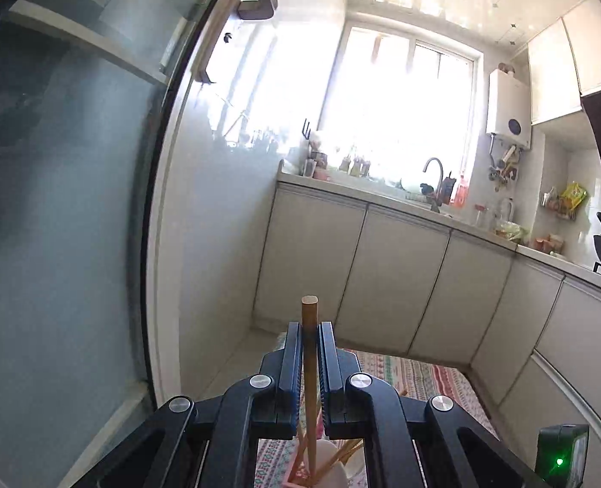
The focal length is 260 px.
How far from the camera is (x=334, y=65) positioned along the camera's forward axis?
1.61 meters

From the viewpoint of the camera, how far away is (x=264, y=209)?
1.08m

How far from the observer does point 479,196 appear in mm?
1475

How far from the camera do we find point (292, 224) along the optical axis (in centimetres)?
117.7

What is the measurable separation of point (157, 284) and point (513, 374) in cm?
129.2

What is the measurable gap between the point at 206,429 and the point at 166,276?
0.27m

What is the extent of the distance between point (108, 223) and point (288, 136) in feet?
3.41

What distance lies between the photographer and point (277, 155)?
1060 millimetres

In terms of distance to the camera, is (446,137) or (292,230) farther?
(446,137)

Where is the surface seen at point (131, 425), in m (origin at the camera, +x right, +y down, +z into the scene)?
(-0.233, 0.238, 0.237)

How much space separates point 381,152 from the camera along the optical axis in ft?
5.46

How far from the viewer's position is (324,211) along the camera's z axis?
1.14 meters

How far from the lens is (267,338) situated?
1244mm

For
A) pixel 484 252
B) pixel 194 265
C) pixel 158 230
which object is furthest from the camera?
pixel 484 252

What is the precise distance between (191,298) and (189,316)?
53 mm

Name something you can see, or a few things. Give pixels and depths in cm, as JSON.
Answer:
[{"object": "wooden chopstick", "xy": [309, 355], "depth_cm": 12.0}]

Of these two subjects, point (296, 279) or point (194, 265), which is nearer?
point (194, 265)

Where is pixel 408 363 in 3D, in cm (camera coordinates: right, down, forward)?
(32.5, 35.7, 69.0)
